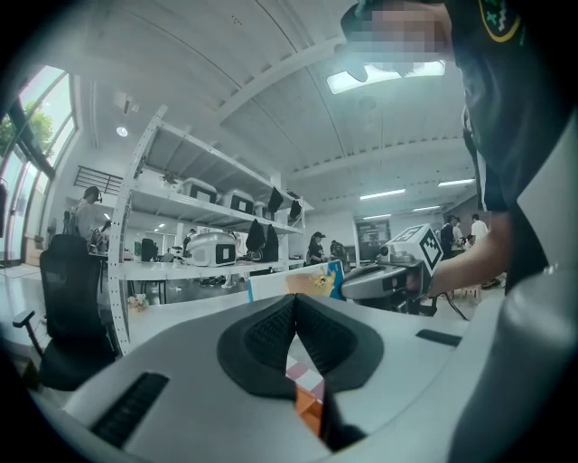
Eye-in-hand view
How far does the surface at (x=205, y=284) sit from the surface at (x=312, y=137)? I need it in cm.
399.7 centimetres.
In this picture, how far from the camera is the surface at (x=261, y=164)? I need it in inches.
88.0 inches.
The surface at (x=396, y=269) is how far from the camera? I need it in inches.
6.5 inches.
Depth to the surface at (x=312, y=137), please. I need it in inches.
76.9 inches.
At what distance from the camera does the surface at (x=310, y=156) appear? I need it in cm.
242.9 centimetres.
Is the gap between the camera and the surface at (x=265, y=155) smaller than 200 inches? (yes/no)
Yes.
